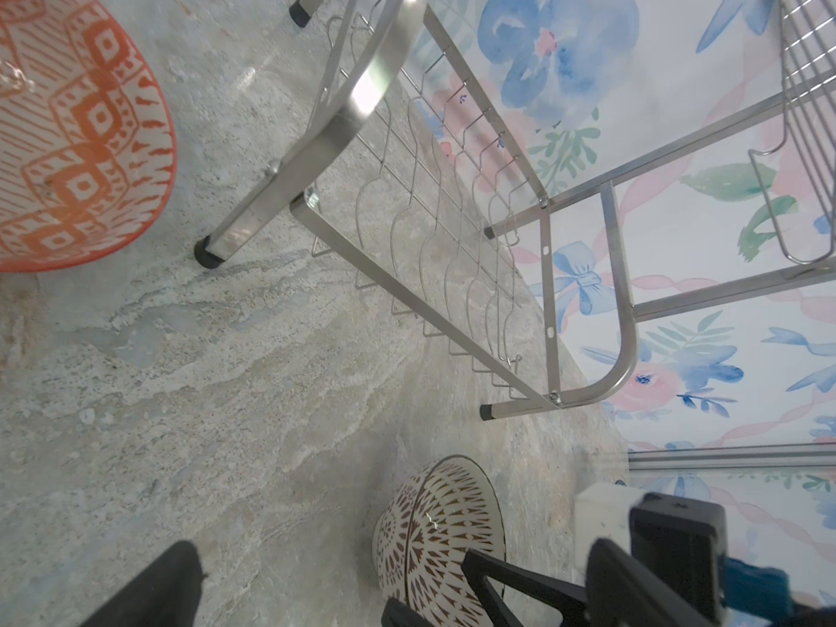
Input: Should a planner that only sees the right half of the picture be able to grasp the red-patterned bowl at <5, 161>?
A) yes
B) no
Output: B
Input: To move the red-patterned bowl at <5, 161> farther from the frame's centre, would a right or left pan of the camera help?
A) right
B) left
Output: A
